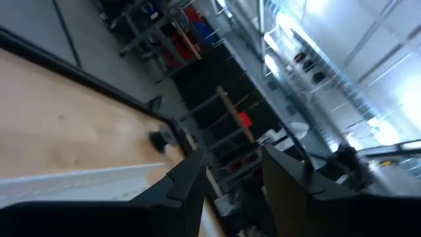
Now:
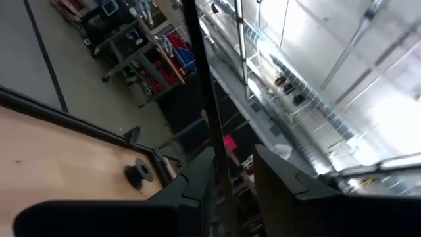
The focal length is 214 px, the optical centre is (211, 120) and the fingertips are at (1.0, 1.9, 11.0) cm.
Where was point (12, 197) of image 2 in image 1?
[55, 146]
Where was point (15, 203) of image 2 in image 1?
[57, 151]
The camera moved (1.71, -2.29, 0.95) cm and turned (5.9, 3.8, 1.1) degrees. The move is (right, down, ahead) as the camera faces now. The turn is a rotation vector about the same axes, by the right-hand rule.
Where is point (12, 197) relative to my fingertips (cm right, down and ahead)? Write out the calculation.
Match in image 1: (55, 146)
Lens distortion: small
With the camera's turn undone = (55, 146) rotated by (-5.9, -3.8, -1.1) degrees = (30, 174)
Disparity in y = 174 − 197 = -23 px
Pixels from centre = 174 − 120 = 54 px
Depth = (focal length × move down − pixels from centre × move ahead) / disparity = (214 × (-2.29) − 54 × 0.95) / (-23) = (-490.06 − 51.3) / (-23) = -541.36 / (-23) = 23.5 cm
Right of the camera ≈ -22.2 cm
Down from the camera ≈ 8.5 cm
Offset = (right, down, depth) − fingertips = (-22.2, 8.5, 23.5) − (1.0, 1.9, 11.0) = (-23.2, 6.6, 12.5) cm
Between the fingers? no
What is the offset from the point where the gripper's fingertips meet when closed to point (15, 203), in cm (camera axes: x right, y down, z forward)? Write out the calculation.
Match in image 1: (57, 151)
Lens distortion: small
With the camera's turn undone = (57, 151) rotated by (-5.9, -3.8, -1.1) degrees = (31, 180)
Disparity in y = 180 − 203 = -23 px
Pixels from centre = 180 − 120 = 60 px
Depth = (focal length × move down − pixels from centre × move ahead) / disparity = (214 × (-2.29) − 60 × 0.95) / (-23) = (-490.06 − 57) / (-23) = -547.06 / (-23) = 23.8 cm
Right of the camera ≈ -22.1 cm
Down from the camera ≈ 9.3 cm
Offset = (right, down, depth) − fingertips = (-22.1, 9.3, 23.8) − (1.0, 1.9, 11.0) = (-23.1, 7.4, 12.8) cm
Between the fingers? no
